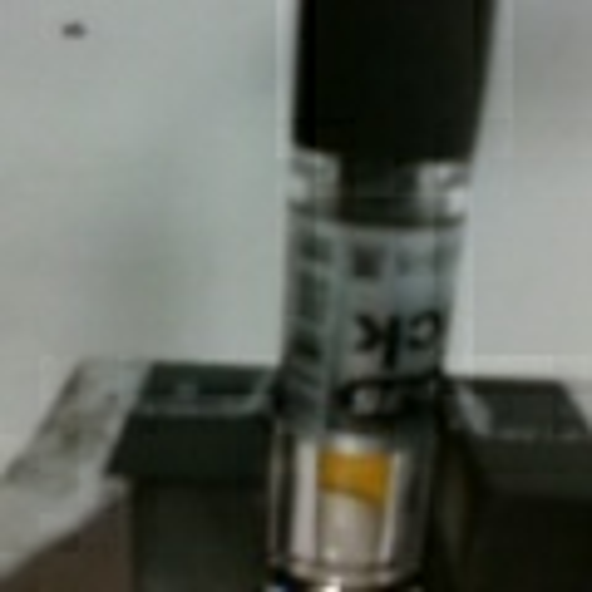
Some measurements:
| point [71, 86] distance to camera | 126 millimetres |
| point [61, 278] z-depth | 141 millimetres |
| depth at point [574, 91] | 126 millimetres |
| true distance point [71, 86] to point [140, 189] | 20 millimetres |
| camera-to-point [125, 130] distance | 130 millimetres |
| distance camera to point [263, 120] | 129 millimetres |
